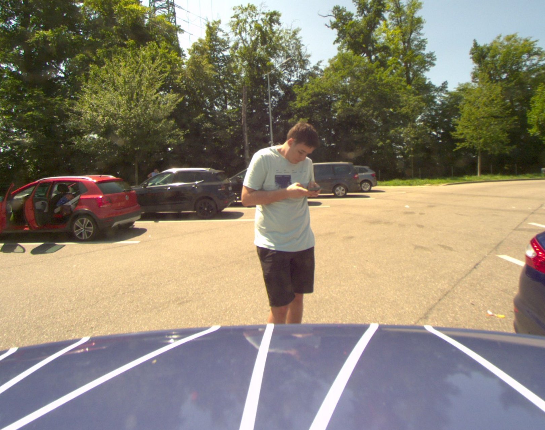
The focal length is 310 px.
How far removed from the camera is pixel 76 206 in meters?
6.85

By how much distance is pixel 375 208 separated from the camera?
38.4 feet

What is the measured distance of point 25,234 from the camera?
21.1 feet

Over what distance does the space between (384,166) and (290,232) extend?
109 feet

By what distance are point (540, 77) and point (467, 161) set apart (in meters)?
14.1

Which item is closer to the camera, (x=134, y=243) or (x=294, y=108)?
(x=134, y=243)

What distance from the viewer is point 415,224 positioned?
8.61m

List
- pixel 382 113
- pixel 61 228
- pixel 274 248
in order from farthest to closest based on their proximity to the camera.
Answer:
pixel 382 113, pixel 61 228, pixel 274 248

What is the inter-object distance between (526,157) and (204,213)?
41455mm

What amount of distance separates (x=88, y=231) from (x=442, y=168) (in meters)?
37.1

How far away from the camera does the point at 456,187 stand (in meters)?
19.5

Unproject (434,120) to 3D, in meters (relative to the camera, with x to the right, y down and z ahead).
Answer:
(18.58, -10.92, 34.20)

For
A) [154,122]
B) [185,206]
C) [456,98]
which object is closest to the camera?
[185,206]

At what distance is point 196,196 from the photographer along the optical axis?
9.45 m

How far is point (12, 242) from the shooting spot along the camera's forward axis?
7.74 m

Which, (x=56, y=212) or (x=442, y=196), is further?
(x=442, y=196)

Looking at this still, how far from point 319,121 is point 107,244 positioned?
21129mm

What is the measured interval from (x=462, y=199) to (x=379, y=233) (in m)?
8.49

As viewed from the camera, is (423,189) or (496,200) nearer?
(496,200)

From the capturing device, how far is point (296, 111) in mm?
25449

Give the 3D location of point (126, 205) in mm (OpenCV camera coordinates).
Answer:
(-3587, -250, 7574)

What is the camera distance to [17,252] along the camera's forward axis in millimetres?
6899

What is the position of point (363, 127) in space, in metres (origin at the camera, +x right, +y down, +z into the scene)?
(9.67, -9.35, 31.78)
